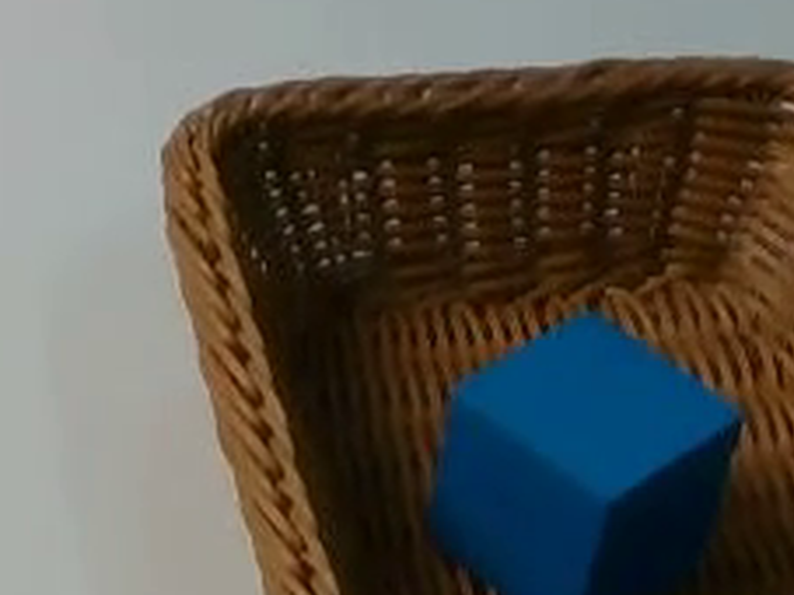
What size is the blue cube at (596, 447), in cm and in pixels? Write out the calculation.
Physical span ≈ 6.9 cm
Endpoints: (497, 591), (659, 358)
Span in the image = √((659 - 497)² + (591 - 358)²) = 284 px
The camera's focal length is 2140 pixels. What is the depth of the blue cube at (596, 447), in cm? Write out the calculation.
Depth = focal length · physical span / span in the image = 2140 · 6.9 / 284 = 52.0 cm
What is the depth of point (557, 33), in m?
0.73
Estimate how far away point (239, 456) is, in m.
0.49
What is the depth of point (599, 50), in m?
0.73
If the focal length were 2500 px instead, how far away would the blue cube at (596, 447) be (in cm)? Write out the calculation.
Depth = focal length · physical span / span in the image = 2500 · 6.9 / 284 = 60.7 cm
